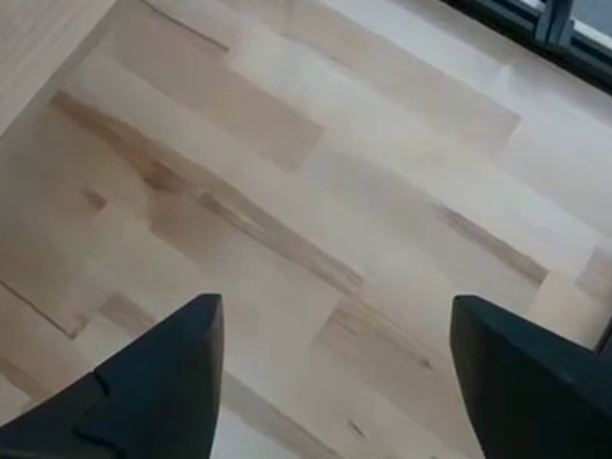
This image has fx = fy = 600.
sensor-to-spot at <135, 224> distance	41.5 centimetres
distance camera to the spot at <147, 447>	6.3 centimetres
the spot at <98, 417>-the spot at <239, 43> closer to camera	the spot at <98, 417>
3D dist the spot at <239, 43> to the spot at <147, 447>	42.5 centimetres
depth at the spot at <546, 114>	43.3 centimetres
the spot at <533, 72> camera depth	44.2 centimetres
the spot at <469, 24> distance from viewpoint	45.3 centimetres
